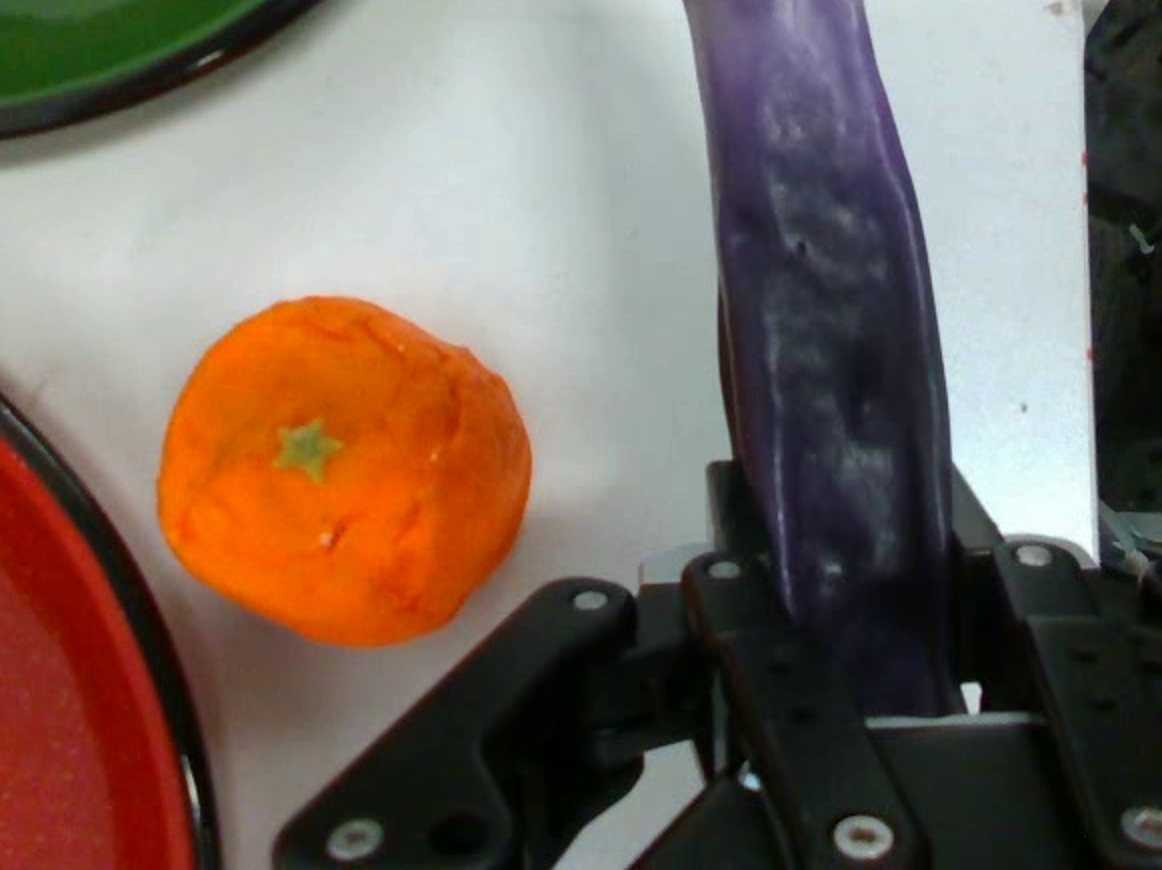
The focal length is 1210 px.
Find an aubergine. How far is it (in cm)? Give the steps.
Position in the image: (821, 369)
Endpoints: (721, 322), (930, 298)
Apparent span = √((930 − 721)² + (322 − 298)²) = 210 px
Real span ≈ 2.8 cm
Depth = focal length × real span / apparent span = 1210 × 2.8 / 210 = 16.1 cm
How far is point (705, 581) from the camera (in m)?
0.147
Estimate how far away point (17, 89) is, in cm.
21.7
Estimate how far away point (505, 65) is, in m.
0.245
